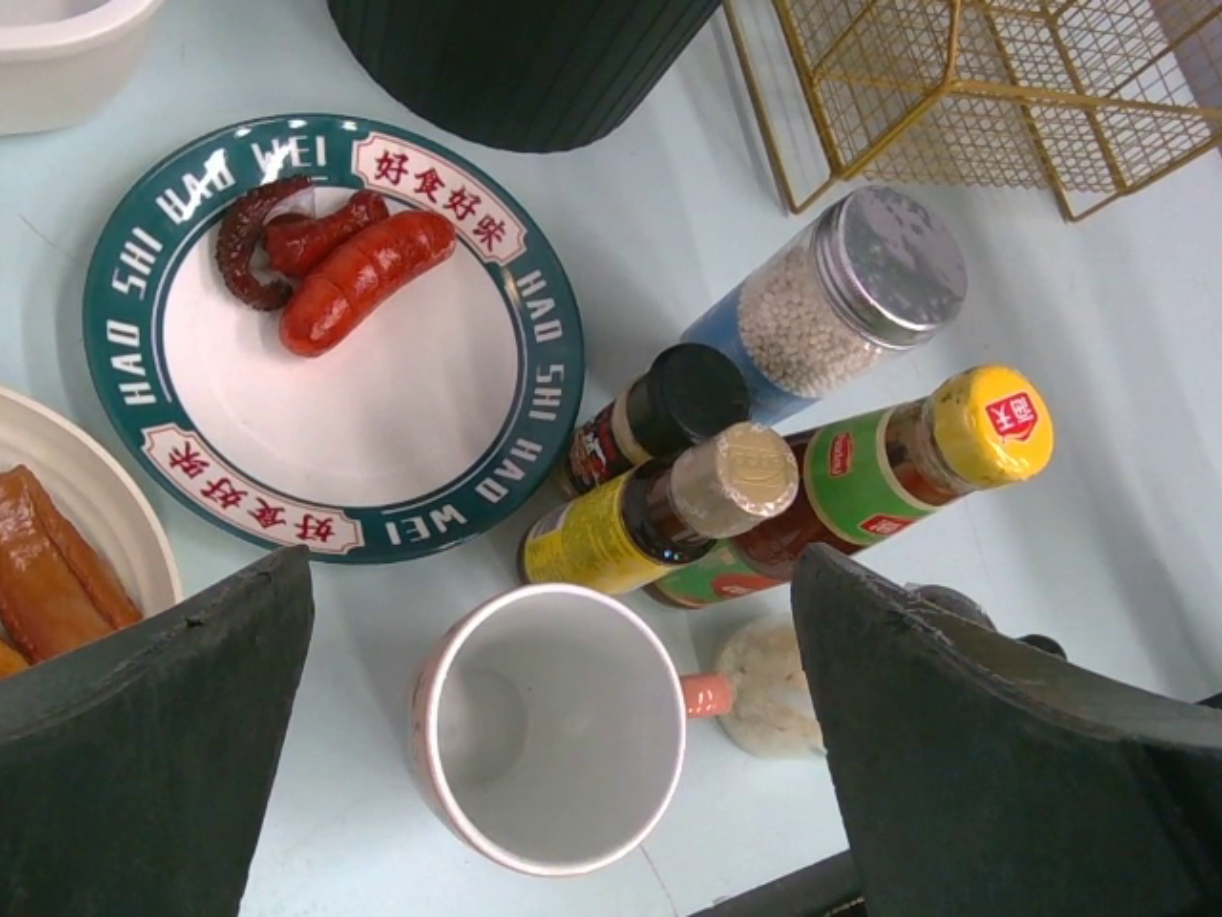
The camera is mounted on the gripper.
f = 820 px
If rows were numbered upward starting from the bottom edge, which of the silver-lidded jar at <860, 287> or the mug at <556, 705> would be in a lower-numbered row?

the mug

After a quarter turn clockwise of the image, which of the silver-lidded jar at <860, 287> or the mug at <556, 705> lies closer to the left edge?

the mug

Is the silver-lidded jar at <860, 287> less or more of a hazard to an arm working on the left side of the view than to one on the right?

less

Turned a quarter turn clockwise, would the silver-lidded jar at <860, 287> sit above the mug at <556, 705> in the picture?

no

